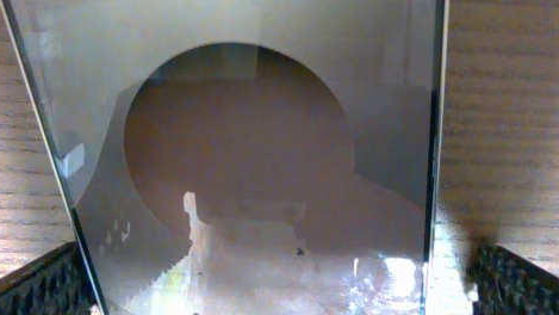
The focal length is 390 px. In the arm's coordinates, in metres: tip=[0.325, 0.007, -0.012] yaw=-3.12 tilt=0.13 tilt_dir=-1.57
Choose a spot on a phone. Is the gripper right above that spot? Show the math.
Phone: at (269, 93)
Spot straight below the gripper: (291, 266)
Gap right in the picture ≈ -0.005 m
Gap up in the picture ≈ 0.044 m
Picture right, in the arm's axes = (cos(yaw), sin(yaw)) = (cos(-3.12), sin(-3.12)) = (-1.000, -0.022)
Picture up, in the arm's axes = (-sin(yaw), cos(yaw)) = (0.022, -1.000)
Move = gap right × picture right + gap up × picture up = -0.005 × (-1.000, -0.022) + 0.044 × (0.022, -1.000) = (0.006, -0.044) m
New position = tip + move = (0.325, 0.007) + (0.006, -0.044) = (0.331, -0.037) m
Length of the move = √(0.006² + (-0.044)²) = 0.044 m
Lined up (within 0.02 m)? 0.044 ≥ 0.02, so no
